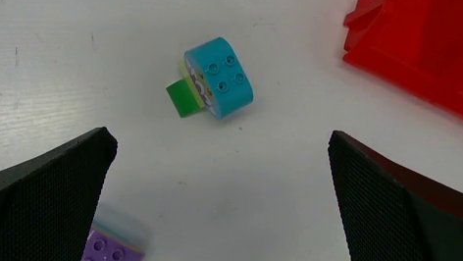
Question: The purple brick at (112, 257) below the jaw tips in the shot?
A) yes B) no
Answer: A

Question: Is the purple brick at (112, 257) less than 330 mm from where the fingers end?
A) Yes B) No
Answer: A

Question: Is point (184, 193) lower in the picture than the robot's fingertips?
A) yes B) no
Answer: A

